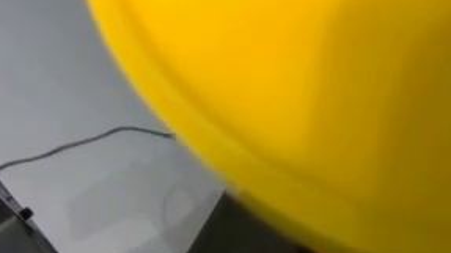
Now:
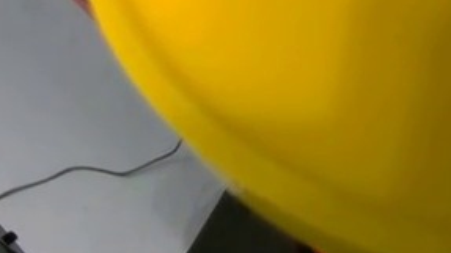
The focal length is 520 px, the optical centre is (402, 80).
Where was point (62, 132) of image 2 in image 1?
[110, 94]
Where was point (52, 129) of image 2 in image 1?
[100, 91]
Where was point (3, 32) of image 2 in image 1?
out of view
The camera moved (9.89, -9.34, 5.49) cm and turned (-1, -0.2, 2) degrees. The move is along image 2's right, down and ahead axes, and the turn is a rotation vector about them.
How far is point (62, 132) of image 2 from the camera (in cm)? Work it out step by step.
Match in image 1: (110, 94)
Lens distortion: small
Without the rotation = (110, 94) rotated by (1, 0.2, -2) degrees = (113, 95)
Parallax in x = 113 − 62 = 51 px
Pixels from centre = 113 − 402 = -289 px
Depth = (focal length × move right − pixels from centre × move ahead) ÷ parallax = (520 × 9.89 − (-289) × 5.49) ÷ 51 = (5142.8 − (-1586.61)) ÷ 51 = 6729.41 ÷ 51 = 131.9 cm
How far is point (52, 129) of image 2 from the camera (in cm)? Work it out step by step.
Match in image 1: (100, 91)
Lens distortion: small
Without the rotation = (100, 91) rotated by (1, 0.2, -2) degrees = (103, 92)
Parallax in x = 103 − 52 = 51 px
Pixels from centre = 103 − 402 = -299 px
Depth = (focal length × move right − pixels from centre × move ahead) ÷ parallax = (520 × 9.89 − (-299) × 5.49) ÷ 51 = (5142.8 − (-1641.51)) ÷ 51 = 6784.31 ÷ 51 = 133.0 cm
